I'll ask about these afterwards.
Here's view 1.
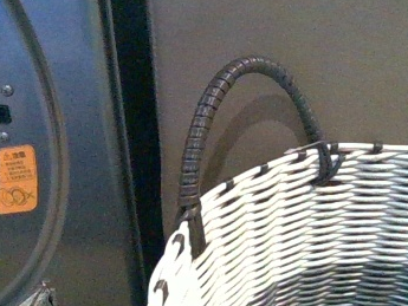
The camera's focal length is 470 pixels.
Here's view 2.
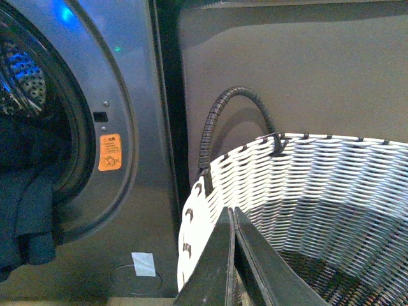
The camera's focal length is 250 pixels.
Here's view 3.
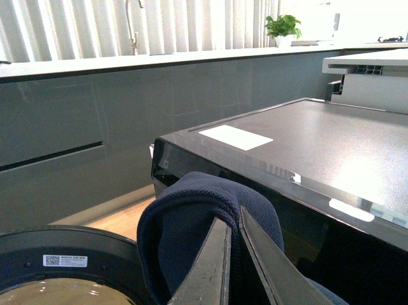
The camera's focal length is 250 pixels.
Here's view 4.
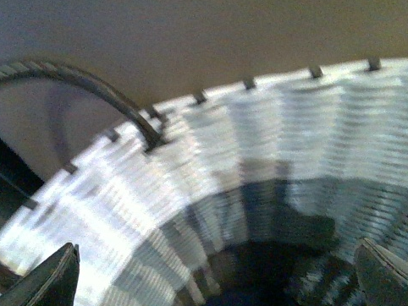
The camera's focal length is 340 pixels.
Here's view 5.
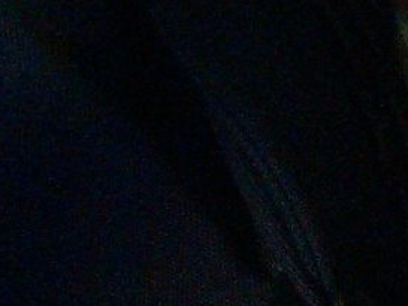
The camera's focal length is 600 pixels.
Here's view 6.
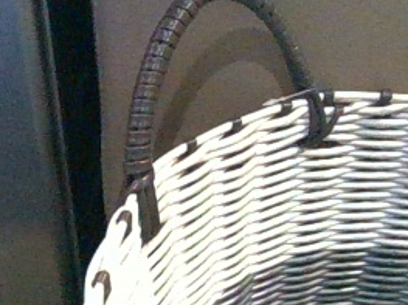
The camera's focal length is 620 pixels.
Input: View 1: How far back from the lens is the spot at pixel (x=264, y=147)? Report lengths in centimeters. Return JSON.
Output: {"estimate_cm": 38.2}
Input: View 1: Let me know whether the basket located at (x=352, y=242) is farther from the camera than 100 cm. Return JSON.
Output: {"estimate": false}
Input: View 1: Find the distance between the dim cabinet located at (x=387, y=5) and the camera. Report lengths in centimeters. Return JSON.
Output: {"estimate_cm": 33.1}
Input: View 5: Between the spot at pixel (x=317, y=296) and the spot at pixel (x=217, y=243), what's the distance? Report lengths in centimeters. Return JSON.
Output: {"estimate_cm": 2.2}
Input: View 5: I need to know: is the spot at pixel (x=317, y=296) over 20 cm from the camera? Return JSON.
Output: {"estimate": false}
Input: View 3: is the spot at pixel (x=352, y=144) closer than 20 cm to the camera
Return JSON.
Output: {"estimate": false}
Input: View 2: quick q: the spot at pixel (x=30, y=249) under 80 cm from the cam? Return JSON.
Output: {"estimate": true}
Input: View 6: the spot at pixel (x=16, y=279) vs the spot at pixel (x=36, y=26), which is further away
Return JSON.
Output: {"estimate": "spot at pixel (x=16, y=279)"}
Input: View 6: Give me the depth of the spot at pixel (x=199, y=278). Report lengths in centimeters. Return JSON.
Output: {"estimate_cm": 35.7}
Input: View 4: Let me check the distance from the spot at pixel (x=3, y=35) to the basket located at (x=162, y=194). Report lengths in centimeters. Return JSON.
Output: {"estimate_cm": 16.5}
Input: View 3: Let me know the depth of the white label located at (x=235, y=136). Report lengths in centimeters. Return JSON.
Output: {"estimate_cm": 48.9}
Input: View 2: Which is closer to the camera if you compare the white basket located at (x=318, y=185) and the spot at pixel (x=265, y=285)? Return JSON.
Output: {"estimate": "spot at pixel (x=265, y=285)"}
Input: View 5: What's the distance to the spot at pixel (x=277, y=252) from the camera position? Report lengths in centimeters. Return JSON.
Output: {"estimate_cm": 9.4}
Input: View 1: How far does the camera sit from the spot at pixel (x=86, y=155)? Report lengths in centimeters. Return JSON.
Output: {"estimate_cm": 36.1}
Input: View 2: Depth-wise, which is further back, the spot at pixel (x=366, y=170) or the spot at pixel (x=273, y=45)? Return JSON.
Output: {"estimate": "spot at pixel (x=366, y=170)"}
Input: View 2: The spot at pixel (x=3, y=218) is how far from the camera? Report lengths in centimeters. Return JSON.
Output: {"estimate_cm": 36.9}
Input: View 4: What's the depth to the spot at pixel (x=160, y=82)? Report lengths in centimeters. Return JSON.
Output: {"estimate_cm": 23.2}
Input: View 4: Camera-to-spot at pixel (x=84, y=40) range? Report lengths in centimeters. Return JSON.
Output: {"estimate_cm": 20.4}
